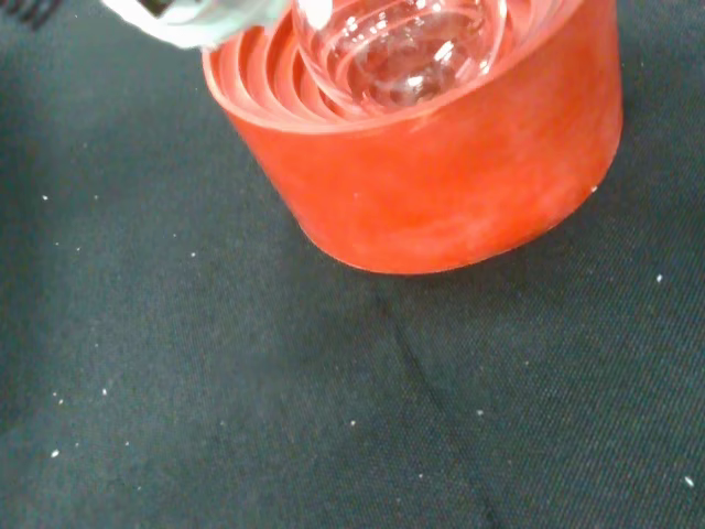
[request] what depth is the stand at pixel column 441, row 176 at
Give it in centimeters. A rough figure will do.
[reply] 14 cm
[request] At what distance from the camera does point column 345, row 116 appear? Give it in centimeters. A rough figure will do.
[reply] 16 cm
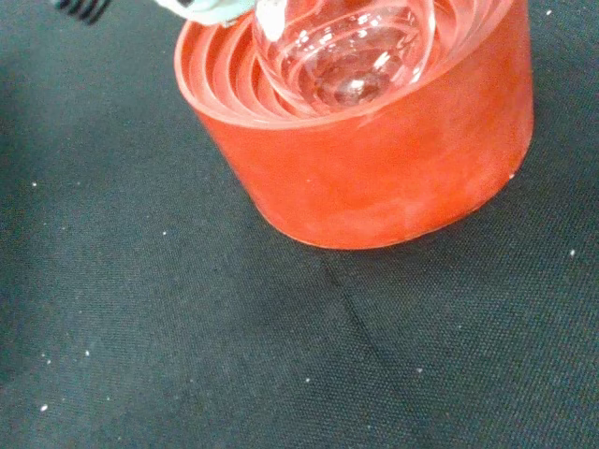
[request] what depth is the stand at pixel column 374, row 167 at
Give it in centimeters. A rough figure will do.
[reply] 13 cm
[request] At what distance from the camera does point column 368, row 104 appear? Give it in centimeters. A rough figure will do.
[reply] 12 cm
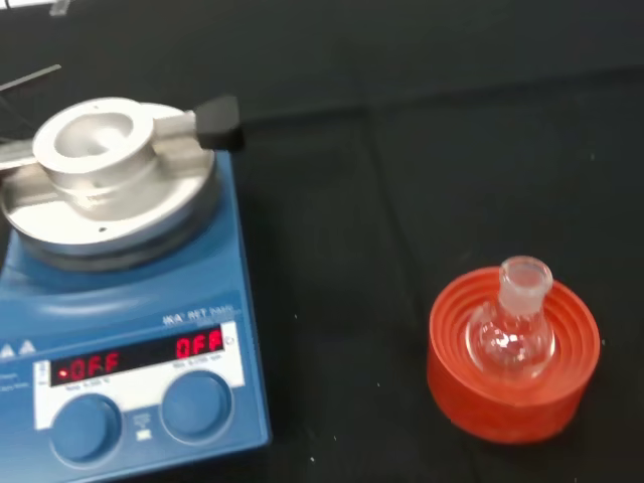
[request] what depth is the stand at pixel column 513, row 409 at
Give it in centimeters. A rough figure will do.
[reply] 33 cm
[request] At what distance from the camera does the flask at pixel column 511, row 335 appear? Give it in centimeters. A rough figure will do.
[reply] 34 cm
